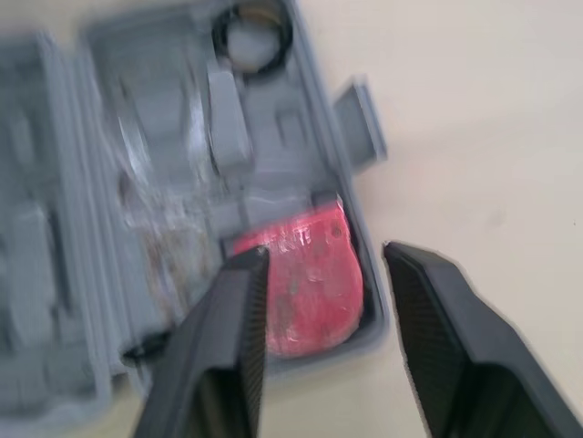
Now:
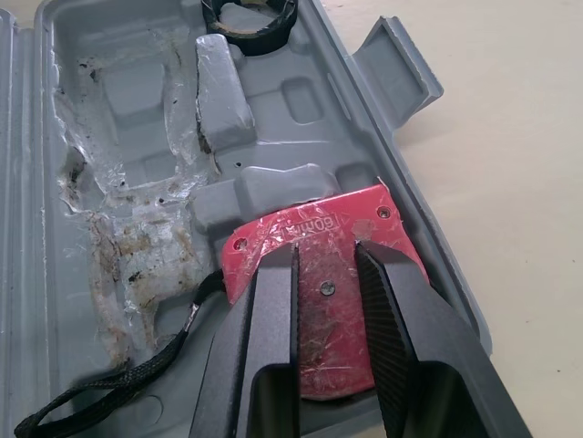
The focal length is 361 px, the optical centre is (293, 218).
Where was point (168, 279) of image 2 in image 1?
[194, 271]
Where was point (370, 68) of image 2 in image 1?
[343, 120]
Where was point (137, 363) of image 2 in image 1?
[178, 324]
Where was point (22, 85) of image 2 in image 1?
[74, 114]
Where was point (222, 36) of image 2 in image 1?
[230, 72]
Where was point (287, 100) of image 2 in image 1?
[279, 132]
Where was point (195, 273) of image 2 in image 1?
[211, 268]
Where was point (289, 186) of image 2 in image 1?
[276, 211]
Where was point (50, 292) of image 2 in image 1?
[121, 280]
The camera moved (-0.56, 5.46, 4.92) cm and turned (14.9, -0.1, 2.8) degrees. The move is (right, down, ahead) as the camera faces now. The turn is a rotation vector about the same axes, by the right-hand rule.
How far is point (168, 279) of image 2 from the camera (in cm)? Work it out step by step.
Same point in image 1: (194, 271)
Lens distortion: small
Corrected for the turn = (194, 271) rotated by (-14.9, 0.1, -2.8) degrees = (192, 378)
Parallax in y = 378 - 279 = 99 px
Pixels from centre = 378 - 218 = 160 px
Depth = (focal length * move down - pixels from centre * move ahead) / parallax = (361 * 5.46 - 160 * 4.92) / 99 = (1971.06 - 787.2) / 99 = 1183.86 / 99 = 12.0 cm
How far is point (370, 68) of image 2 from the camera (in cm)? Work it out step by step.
Same point in image 1: (343, 120)
Lens distortion: small
Corrected for the turn = (343, 120) rotated by (-14.9, 0.1, -2.8) degrees = (339, 214)
Parallax in y = 214 - 68 = 146 px
Pixels from centre = 214 - 218 = -4 px
Depth = (focal length * move down - pixels from centre * move ahead) / parallax = (361 * 5.46 - (-4) * 4.92) / 146 = (1971.06 - (-19.68)) / 146 = 1990.74 / 146 = 13.6 cm
